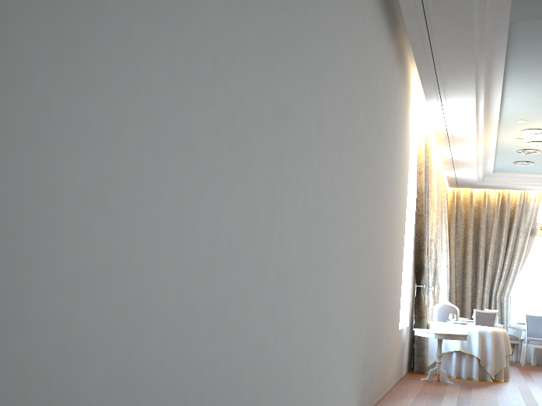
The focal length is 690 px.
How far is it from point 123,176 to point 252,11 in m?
1.43

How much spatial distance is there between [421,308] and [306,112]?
814 centimetres

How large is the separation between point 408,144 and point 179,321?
795cm

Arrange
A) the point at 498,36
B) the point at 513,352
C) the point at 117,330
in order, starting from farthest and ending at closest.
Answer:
1. the point at 513,352
2. the point at 498,36
3. the point at 117,330

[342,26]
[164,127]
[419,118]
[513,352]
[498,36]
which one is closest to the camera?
[164,127]

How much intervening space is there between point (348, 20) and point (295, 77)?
5.47 feet

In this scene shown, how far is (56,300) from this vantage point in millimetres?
1831

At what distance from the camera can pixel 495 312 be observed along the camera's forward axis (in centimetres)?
1328

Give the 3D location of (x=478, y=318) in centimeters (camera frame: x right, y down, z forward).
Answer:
(394, 220, 1325)

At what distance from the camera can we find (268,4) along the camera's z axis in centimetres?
349

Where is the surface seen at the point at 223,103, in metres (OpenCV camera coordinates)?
(-0.20, -0.43, 2.95)

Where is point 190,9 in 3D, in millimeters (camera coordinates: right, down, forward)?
(-301, -727, 2584)

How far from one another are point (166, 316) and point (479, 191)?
1621cm

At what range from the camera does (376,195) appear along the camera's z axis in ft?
24.0

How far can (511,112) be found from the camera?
11201mm

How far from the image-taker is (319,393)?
506cm

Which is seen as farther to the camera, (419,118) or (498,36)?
(419,118)

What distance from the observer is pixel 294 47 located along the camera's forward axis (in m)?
3.98

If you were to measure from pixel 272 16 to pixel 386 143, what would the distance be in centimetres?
453

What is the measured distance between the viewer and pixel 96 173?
199 centimetres

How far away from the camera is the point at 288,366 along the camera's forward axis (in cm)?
419

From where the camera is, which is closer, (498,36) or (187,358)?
(187,358)

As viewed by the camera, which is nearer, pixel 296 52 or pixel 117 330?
pixel 117 330
